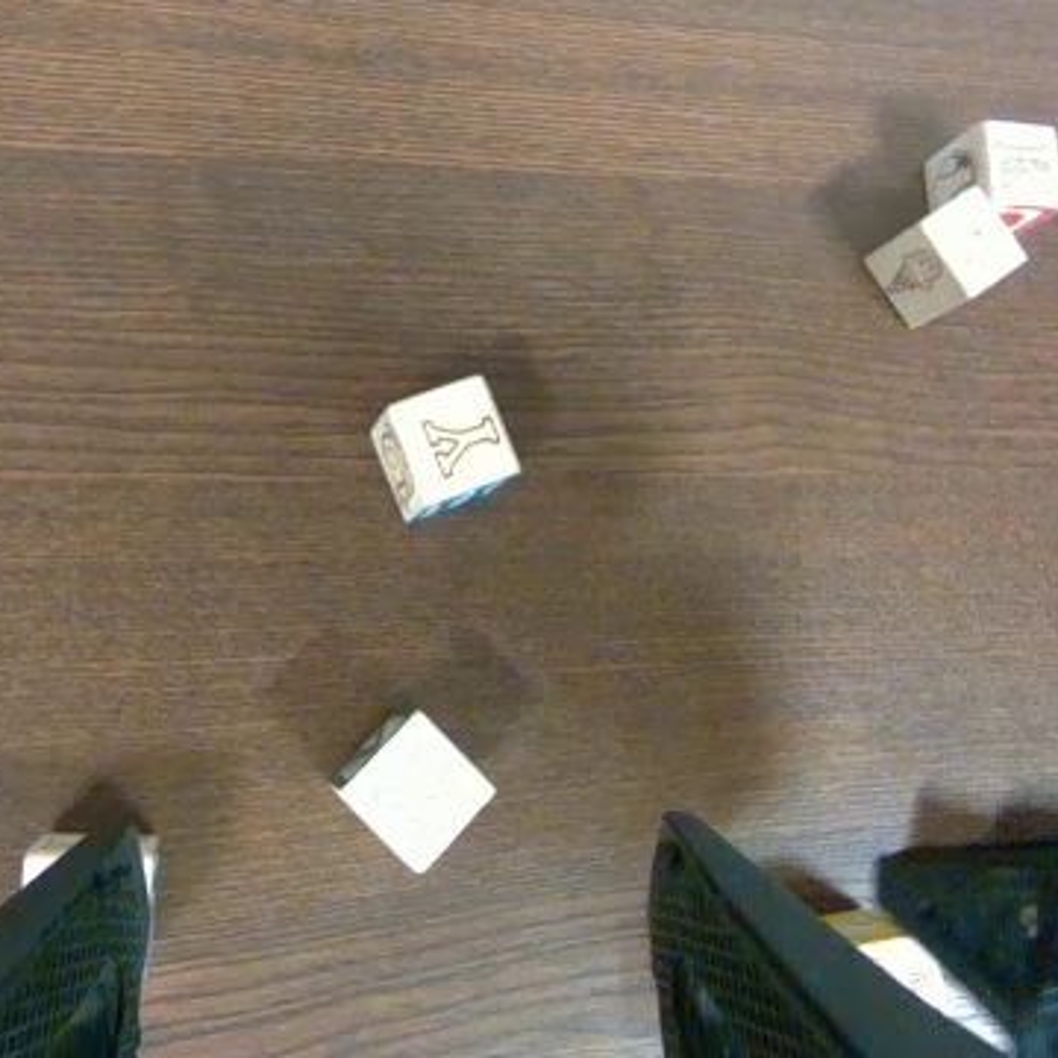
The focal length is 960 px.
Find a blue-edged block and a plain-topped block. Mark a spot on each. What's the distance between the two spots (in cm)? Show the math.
Blue-edged block: pixel (442, 451), depth ≈ 26.6 cm
Plain-topped block: pixel (415, 792), depth ≈ 24.9 cm
Gap across the image ≈ 9.1 cm
Depth gap = 26.6 - 24.9 = 1.7 cm
Straight-line distance = sqrt(gap across the image^2 + depth gap^2) = sqrt(9.1^2 + 1.7^2) = 9.3 cm
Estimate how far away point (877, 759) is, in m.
0.308
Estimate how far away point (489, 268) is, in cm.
31.2
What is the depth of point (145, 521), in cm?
27.8
